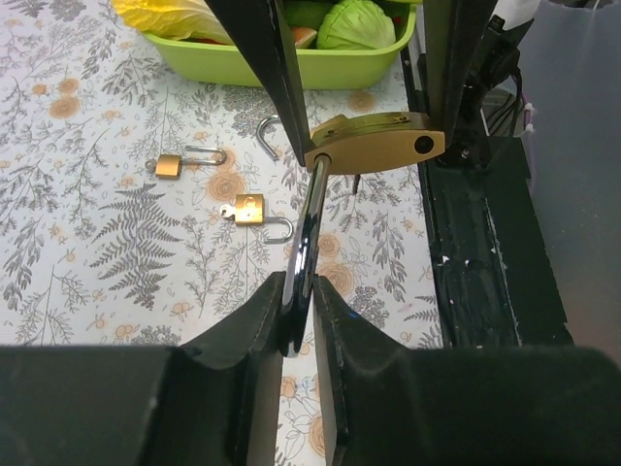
Which is farther away in this picture, point (x=167, y=131) or point (x=550, y=48)?
Answer: point (x=550, y=48)
What's the depth of point (x=301, y=16) in this frame, in mm? No need to be exact. Spell it out.
Answer: four hundred eighty-five millimetres
Quick one: depth of point (x=397, y=216), in mm? No need to be exact. Spell it out.
Answer: four hundred forty-one millimetres
